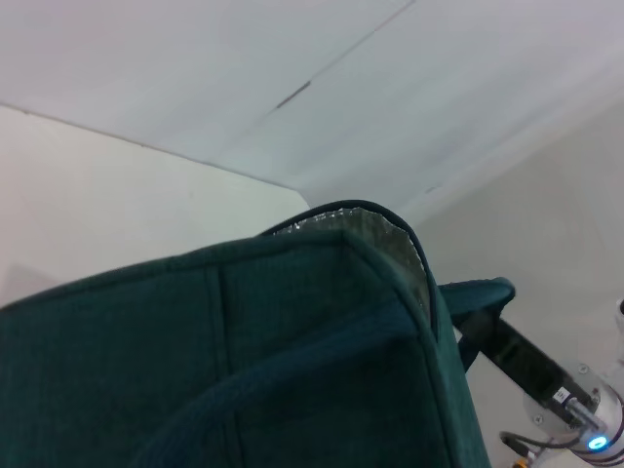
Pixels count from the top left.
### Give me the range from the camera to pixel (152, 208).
20.4 inches

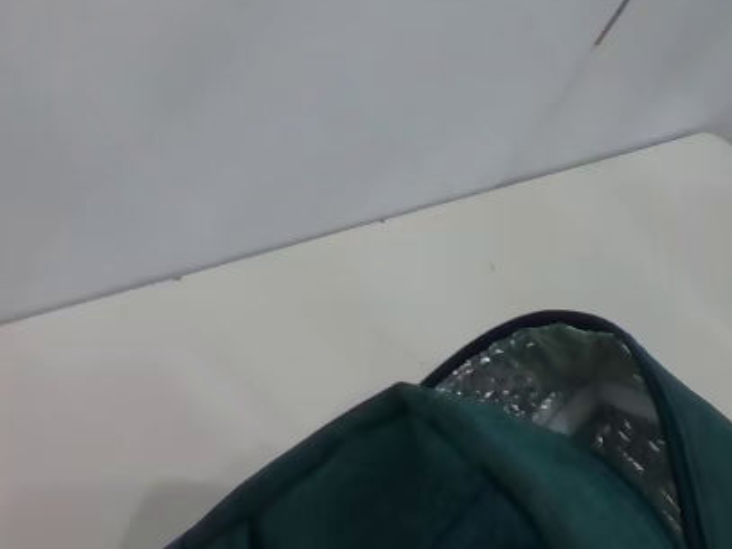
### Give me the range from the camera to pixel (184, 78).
14.8 inches

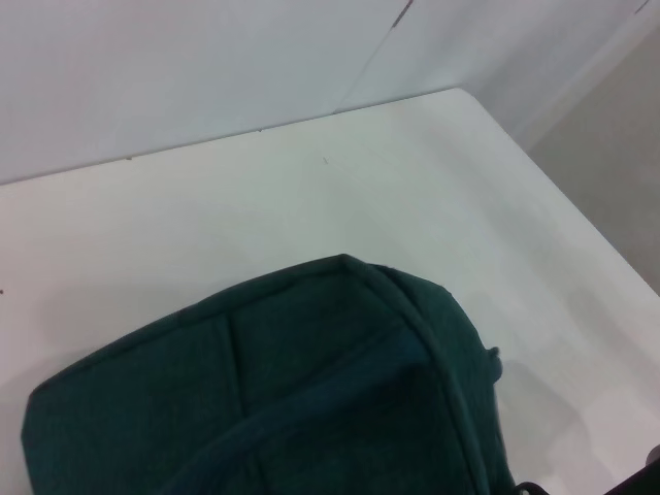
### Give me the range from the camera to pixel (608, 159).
61.4 inches

